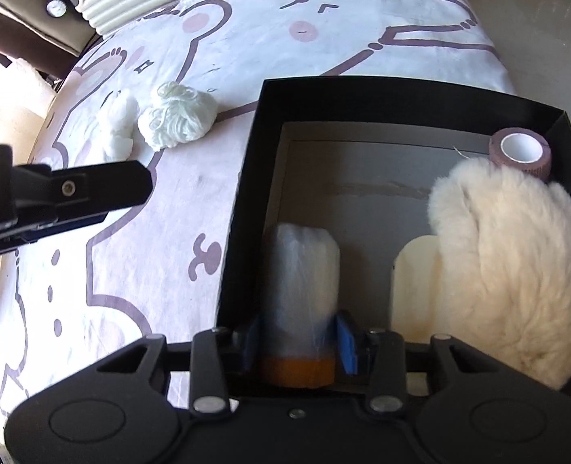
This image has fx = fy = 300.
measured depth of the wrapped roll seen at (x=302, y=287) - 0.133 m
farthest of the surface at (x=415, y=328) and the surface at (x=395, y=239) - The surface at (x=395, y=239)
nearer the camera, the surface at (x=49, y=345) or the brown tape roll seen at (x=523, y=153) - The brown tape roll seen at (x=523, y=153)
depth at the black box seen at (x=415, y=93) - 0.156 m
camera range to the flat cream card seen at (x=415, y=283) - 0.155 m
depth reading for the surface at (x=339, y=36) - 0.259 m
